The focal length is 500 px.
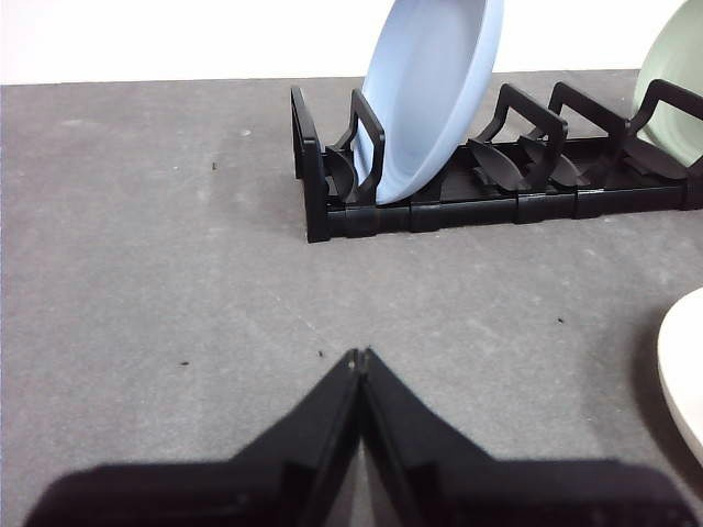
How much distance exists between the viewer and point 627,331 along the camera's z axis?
298 mm

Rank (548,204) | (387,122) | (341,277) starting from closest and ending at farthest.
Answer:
(341,277), (548,204), (387,122)

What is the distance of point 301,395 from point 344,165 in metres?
0.220

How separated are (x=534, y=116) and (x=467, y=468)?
1.284 feet

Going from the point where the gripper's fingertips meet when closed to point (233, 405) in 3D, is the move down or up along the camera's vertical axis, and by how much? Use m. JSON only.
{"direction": "down", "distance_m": 0.040}

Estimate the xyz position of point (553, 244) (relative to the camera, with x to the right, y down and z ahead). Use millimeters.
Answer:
(143, -15, 370)

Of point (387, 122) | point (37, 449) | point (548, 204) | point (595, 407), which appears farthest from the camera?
point (387, 122)

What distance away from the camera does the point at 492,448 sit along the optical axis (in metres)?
0.232

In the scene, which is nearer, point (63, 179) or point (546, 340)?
point (546, 340)

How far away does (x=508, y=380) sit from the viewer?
0.265 m

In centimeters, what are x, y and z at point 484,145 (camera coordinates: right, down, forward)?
(11.2, -10.7, 44.9)

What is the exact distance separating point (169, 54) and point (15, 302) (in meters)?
0.451

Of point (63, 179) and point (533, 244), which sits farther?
point (63, 179)

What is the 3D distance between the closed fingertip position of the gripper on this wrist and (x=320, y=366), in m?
0.150

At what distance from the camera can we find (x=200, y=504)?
2.04 inches

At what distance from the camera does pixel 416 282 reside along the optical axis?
329 millimetres

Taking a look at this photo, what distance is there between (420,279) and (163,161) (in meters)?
0.276

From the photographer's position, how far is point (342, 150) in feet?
1.435

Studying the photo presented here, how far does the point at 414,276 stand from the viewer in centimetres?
33.5

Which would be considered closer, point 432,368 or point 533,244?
point 432,368

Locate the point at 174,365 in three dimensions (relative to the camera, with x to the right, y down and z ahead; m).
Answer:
(-0.099, 0.054, 0.267)

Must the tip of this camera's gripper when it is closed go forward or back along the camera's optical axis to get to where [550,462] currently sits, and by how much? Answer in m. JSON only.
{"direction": "back", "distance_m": 0.066}

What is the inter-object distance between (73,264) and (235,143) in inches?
8.52

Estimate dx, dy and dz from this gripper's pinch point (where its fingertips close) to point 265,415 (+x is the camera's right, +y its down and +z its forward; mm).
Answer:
(-47, 44, 119)

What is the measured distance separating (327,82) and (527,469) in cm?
66.6

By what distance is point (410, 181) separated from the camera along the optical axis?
1.077ft

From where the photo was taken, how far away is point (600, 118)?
393 millimetres
